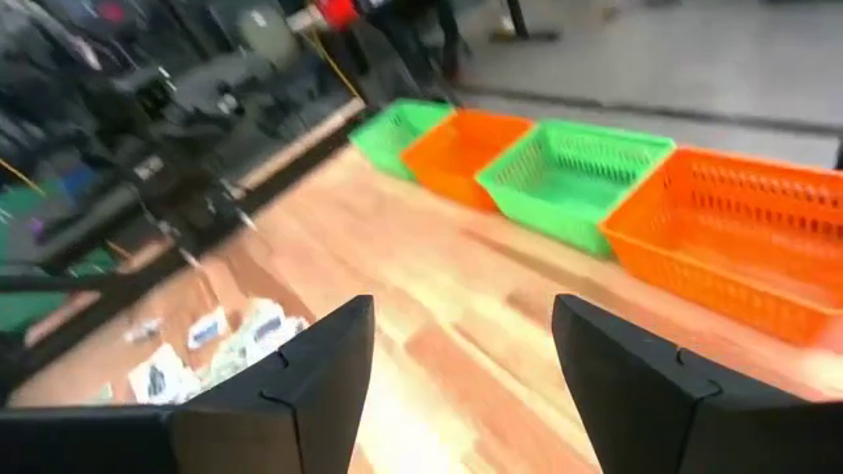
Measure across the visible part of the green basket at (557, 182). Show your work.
Real size ≈ 11.8 cm
Edges: (535, 228), (596, 126)
Size in the image = √((596 − 535)² + (228 − 126)²) = 119 px
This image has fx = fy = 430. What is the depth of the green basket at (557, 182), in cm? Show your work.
Depth = focal length × real size ÷ size in the image = 430 × 11.8 ÷ 119 = 42.6 cm
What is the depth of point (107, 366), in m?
0.560
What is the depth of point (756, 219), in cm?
33.0
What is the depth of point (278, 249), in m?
0.612
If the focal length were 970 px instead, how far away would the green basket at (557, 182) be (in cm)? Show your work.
Depth = focal length × real size ÷ size in the image = 970 × 11.8 ÷ 119 = 96.2 cm
